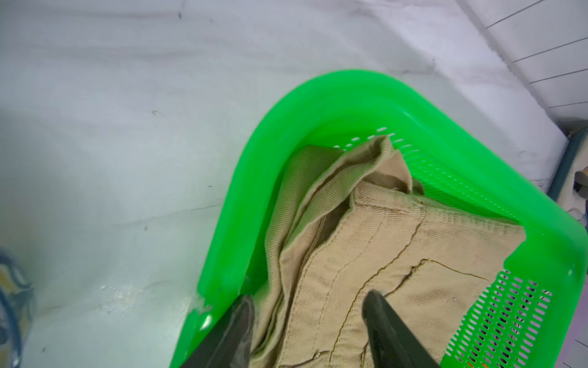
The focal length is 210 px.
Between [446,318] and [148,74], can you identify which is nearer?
[148,74]

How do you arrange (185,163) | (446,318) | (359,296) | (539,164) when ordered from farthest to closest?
1. (539,164)
2. (446,318)
3. (359,296)
4. (185,163)

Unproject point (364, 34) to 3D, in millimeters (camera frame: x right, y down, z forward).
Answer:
(59, -125, 185)

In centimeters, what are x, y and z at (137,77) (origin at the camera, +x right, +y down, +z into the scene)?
(-10.6, -6.5, 13.4)

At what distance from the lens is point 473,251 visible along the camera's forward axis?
0.188 m

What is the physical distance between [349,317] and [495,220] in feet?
0.504

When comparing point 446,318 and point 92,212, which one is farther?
point 446,318

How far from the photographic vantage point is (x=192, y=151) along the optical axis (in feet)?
0.502

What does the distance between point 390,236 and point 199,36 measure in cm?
19.3

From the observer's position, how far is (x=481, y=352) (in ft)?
0.796

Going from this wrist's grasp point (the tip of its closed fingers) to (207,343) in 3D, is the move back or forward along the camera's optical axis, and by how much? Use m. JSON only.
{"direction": "back", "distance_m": 0.028}

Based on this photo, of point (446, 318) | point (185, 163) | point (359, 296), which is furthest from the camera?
point (446, 318)

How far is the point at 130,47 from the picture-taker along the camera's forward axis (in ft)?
0.429

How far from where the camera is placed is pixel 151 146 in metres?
0.143

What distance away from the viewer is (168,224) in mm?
157

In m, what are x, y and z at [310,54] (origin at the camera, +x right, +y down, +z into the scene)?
(0.010, -0.100, 0.171)

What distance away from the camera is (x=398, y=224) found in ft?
0.507

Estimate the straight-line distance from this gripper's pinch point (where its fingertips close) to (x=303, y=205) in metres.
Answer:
0.061

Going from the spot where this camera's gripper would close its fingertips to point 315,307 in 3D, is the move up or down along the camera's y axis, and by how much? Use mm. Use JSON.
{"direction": "down", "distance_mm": 43}

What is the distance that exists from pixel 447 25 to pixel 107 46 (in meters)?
0.302

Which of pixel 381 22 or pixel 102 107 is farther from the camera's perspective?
pixel 381 22

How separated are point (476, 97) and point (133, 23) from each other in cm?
34.6

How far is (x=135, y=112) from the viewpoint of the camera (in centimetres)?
13.7

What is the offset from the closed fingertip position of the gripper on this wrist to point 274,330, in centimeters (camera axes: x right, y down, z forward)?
(-1.8, 5.2, 5.8)

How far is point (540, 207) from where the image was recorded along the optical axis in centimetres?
16.9

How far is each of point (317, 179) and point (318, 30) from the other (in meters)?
0.119

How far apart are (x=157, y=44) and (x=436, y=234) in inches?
9.66
